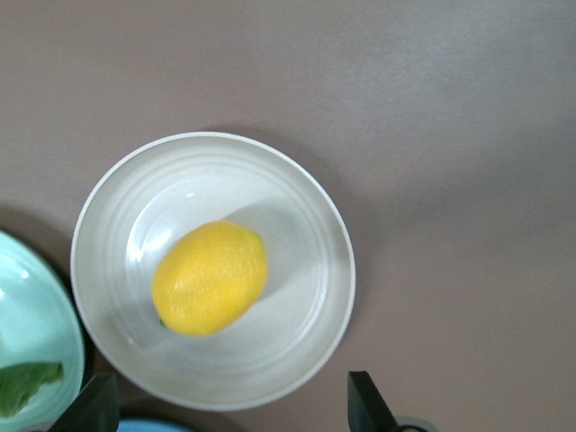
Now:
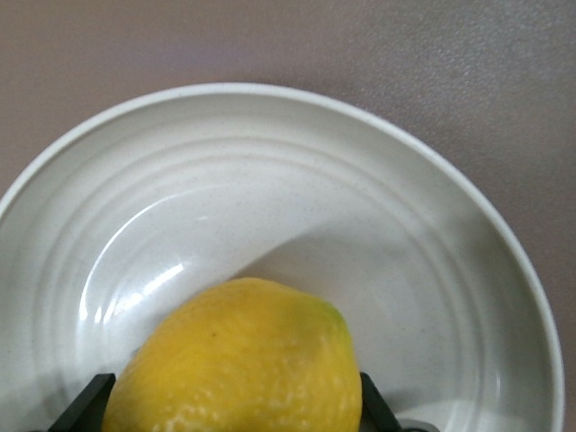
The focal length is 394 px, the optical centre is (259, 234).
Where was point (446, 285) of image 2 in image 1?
[315, 232]
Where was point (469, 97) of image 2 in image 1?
[333, 143]
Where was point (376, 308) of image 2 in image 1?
[284, 243]
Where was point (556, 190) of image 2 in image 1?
[370, 190]
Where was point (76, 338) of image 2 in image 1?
[126, 253]
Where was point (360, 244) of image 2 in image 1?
[277, 211]
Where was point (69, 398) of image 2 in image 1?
[119, 286]
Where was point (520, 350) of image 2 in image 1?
[345, 263]
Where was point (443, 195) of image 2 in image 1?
[313, 189]
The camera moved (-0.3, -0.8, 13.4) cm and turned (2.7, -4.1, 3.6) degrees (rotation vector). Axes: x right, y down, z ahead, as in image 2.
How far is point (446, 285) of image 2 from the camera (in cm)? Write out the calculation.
Match in image 1: (315, 232)
Lens distortion: small
Without the rotation = (315, 232) rotated by (-2.7, 4.1, -3.6) degrees = (344, 246)
Disparity in x = 344 - 446 = -102 px
Pixels from centre = 344 - 259 = 85 px
Depth = (focal length · move right - pixels from centre · move ahead) / disparity = (394 · (-0.3) - 85 · 13.4) / (-102) = (-118.2 - 1139) / (-102) = -1257.2 / (-102) = 12.3 cm
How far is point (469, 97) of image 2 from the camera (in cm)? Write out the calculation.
Match in image 1: (333, 143)
Lens distortion: small
Without the rotation = (333, 143) rotated by (-2.7, 4.1, -3.6) degrees = (356, 156)
Disparity in x = 356 - 469 = -113 px
Pixels from centre = 356 - 259 = 97 px
Depth = (focal length · move right - pixels from centre · move ahead) / disparity = (394 · (-0.3) - 97 · 13.4) / (-113) = (-118.2 - 1299.8) / (-113) = -1418 / (-113) = 12.5 cm
